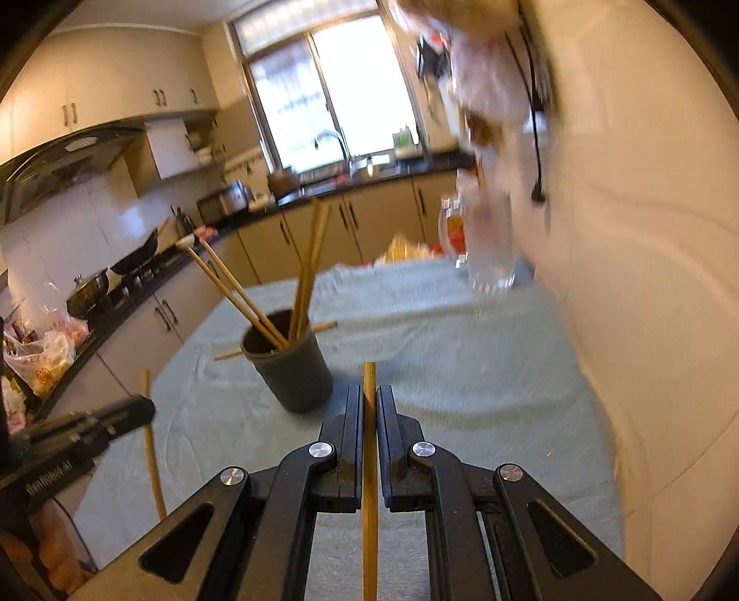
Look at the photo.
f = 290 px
The estimated distance from the spot at column 252, row 98 to the holder near column 296, row 370 is 2276 mm.
The jug near column 490, row 250 sits 389 mm from the camera.
Of the two, the spot at column 171, row 354 and the holder near column 296, row 370, the farther is the spot at column 171, row 354.
From the viewpoint of this photo, the spot at column 430, row 260 is 556 mm away.
